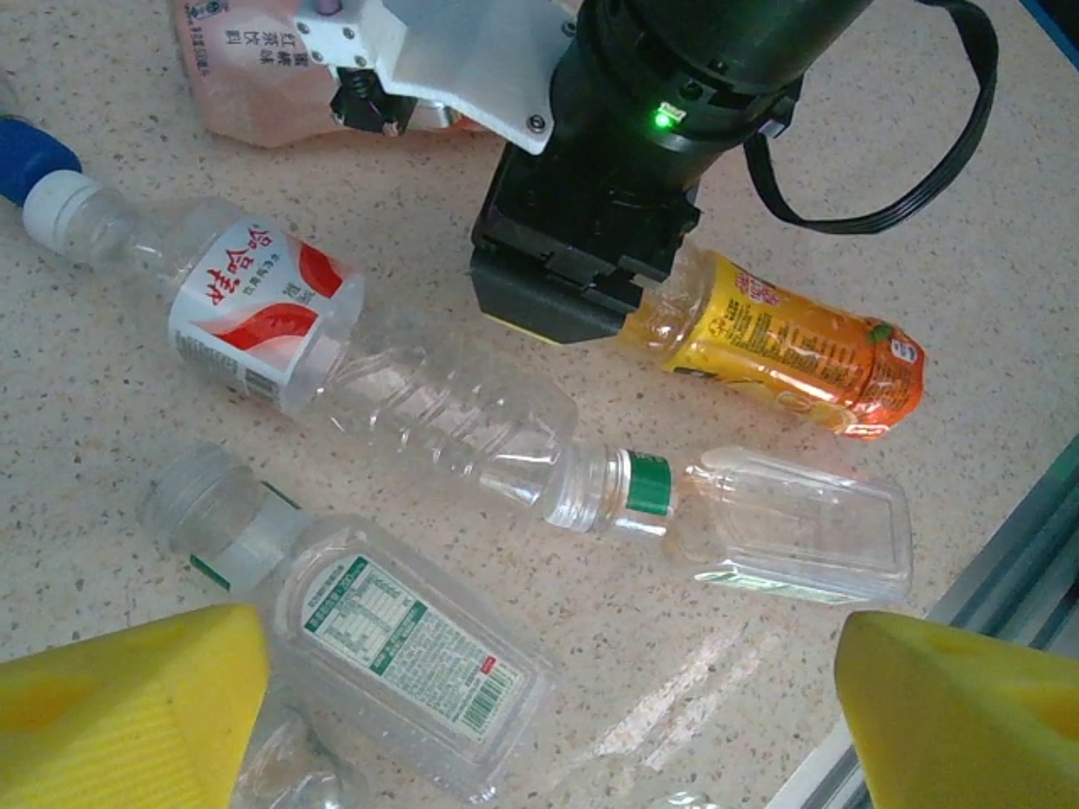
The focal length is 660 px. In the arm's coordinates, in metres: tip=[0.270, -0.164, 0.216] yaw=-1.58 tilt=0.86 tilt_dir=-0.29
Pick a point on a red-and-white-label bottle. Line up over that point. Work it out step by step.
Red-and-white-label bottle: at (270, 314)
Going straight down, the gripper lands at: (423, 637)
Offset right in the picture ≈ -0.063 m
Offset up in the picture ≈ 0.111 m
Picture right, in the arm's axes = (cos(yaw), sin(yaw)) = (cos(-1.58), sin(-1.58)) = (-0.009, -1.000)
Picture up, in the arm's axes = (-sin(yaw), cos(yaw)) = (1.000, -0.009)
Move = offset right × picture right + offset up × picture up = -0.063 × (-0.009, -1.000) + 0.111 × (1.000, -0.009) = (0.112, 0.062) m
Target = tip + move = (0.270, -0.164) + (0.112, 0.062) = (0.382, -0.102) m
Distance to move = √(0.112² + 0.062²) = 0.128 m
Lined up before the move (within 0.02 m)? 0.128 ≥ 0.02, so no
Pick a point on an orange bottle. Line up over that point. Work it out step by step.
Orange bottle: at (784, 348)
Going straight down, the gripper lands at: (423, 637)
Offset right in the picture ≈ 0.162 m
Offset up in the picture ≈ 0.130 m
Picture right, in the arm's axes = (cos(yaw), sin(yaw)) = (cos(-1.58), sin(-1.58)) = (-0.009, -1.000)
Picture up, in the arm's axes = (-sin(yaw), cos(yaw)) = (1.000, -0.009)
Move = offset right × picture right + offset up × picture up = 0.162 × (-0.009, -1.000) + 0.130 × (1.000, -0.009) = (0.129, -0.163) m
Target = tip + move = (0.270, -0.164) + (0.129, -0.163) = (0.399, -0.327) m
Distance to move = √(0.129² + (-0.163)²) = 0.208 m
Lined up before the move (within 0.02 m)? 0.208 ≥ 0.02, so no
